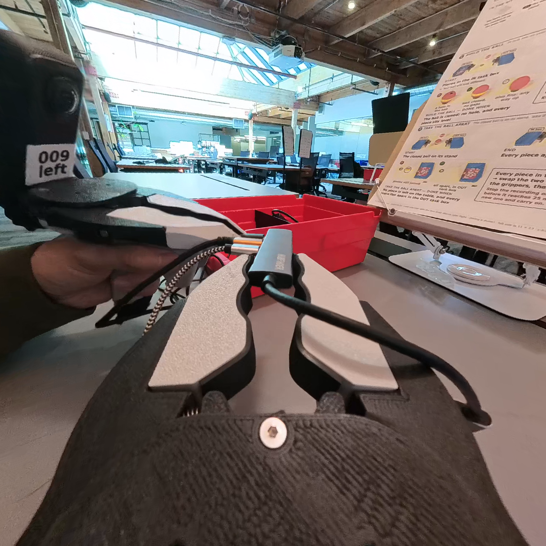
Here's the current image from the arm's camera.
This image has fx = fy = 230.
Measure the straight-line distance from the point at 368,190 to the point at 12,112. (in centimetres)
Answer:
239.0
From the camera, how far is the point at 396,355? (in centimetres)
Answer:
7.2
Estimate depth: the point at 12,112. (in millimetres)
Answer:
133
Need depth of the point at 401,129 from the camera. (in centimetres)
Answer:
167.0
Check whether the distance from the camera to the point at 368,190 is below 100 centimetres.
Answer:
no
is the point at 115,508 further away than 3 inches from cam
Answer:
no
